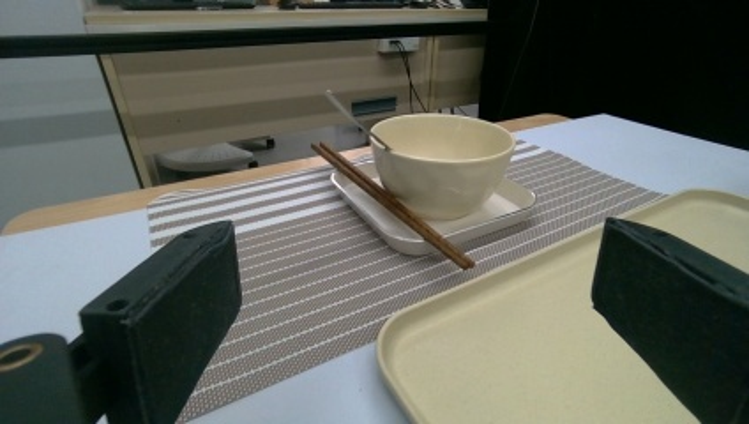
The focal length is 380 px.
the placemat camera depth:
10 inches
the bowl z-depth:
11 inches
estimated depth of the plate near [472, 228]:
12 inches
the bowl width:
4 inches
